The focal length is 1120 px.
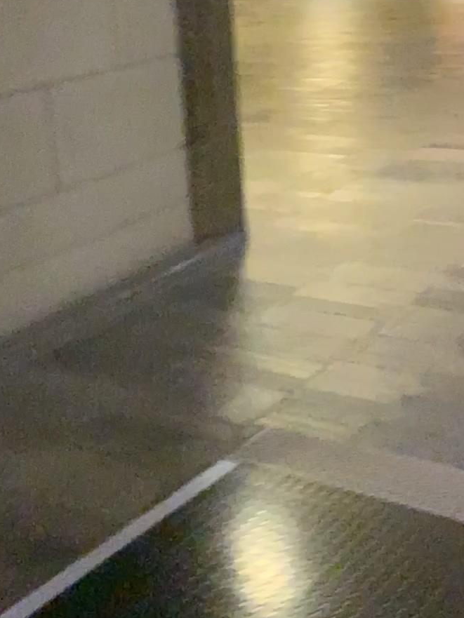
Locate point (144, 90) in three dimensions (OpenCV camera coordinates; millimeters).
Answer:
(-357, -887, 4482)

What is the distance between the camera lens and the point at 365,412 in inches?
129

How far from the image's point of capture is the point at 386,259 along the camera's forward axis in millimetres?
4552

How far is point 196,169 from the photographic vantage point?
4776mm

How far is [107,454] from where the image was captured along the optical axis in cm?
314

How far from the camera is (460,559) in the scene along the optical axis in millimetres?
2495

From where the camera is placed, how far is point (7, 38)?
379cm

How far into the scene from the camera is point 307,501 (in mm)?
2775

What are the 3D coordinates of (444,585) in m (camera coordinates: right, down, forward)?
(0.45, 0.58, 2.40)

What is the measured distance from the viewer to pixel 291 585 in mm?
2422

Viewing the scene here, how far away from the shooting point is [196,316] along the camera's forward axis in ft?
13.4
